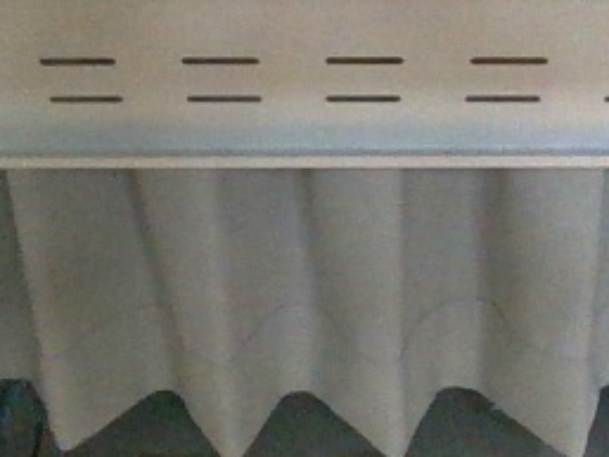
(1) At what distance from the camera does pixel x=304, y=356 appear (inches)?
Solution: 29.7 inches.
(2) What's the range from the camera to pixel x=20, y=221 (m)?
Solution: 0.666 meters.
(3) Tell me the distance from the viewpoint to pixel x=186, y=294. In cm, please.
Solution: 70.0 centimeters.
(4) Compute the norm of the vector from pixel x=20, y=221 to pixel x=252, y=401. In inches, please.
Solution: 9.1 inches.
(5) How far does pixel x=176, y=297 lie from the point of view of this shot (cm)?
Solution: 70.4 centimeters.
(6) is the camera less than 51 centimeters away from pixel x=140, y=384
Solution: No.
